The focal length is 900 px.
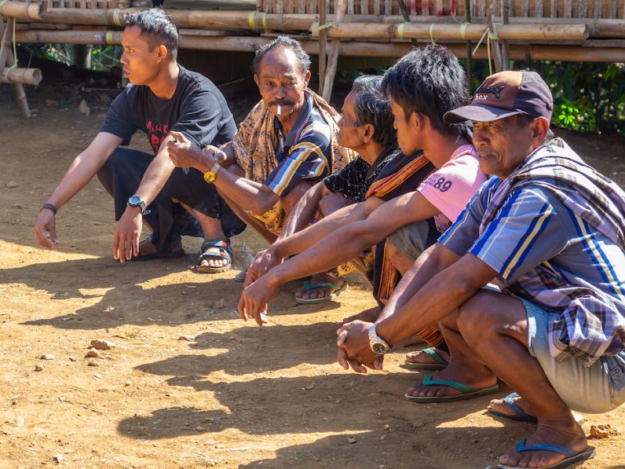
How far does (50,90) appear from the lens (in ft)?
30.9

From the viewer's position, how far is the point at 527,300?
8.38 ft

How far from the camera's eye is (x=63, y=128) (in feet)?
27.7

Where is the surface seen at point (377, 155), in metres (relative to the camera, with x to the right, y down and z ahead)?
(0.26, -0.32, 3.64)

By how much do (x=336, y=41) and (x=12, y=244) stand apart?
3.28 meters

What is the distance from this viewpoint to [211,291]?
4525mm

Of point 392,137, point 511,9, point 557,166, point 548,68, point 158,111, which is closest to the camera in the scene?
point 557,166

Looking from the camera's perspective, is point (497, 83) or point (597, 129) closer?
point (497, 83)

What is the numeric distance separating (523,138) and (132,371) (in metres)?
1.73

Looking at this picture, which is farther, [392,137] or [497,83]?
[392,137]

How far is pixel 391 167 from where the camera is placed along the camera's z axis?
11.0 feet

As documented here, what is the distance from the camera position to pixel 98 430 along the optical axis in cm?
284

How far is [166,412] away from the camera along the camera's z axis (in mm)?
3021

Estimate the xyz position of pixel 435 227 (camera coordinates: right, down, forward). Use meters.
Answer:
(0.44, -0.03, 3.26)

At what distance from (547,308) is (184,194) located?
111 inches

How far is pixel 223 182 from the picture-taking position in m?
4.20

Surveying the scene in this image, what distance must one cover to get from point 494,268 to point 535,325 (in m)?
0.20

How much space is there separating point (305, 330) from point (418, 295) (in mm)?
1494

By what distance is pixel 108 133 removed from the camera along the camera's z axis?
16.3 feet

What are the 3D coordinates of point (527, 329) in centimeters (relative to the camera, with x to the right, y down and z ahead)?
(58, 26, 246)

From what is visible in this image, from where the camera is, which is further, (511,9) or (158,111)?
(511,9)

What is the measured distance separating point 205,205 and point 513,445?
271 cm

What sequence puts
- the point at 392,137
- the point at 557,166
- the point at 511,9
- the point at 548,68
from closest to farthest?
the point at 557,166, the point at 392,137, the point at 511,9, the point at 548,68
